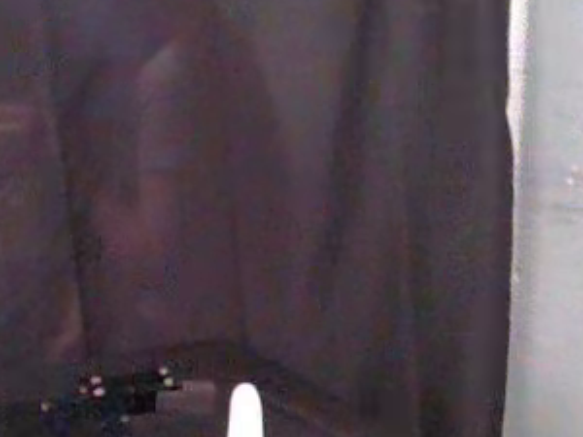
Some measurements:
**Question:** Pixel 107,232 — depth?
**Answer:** 85.8 cm.

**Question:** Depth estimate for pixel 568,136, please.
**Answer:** 87.6 cm.

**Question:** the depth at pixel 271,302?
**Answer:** 93.4 cm.

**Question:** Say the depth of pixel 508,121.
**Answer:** 91.0 cm.

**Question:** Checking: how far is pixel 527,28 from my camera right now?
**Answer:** 90.8 cm.

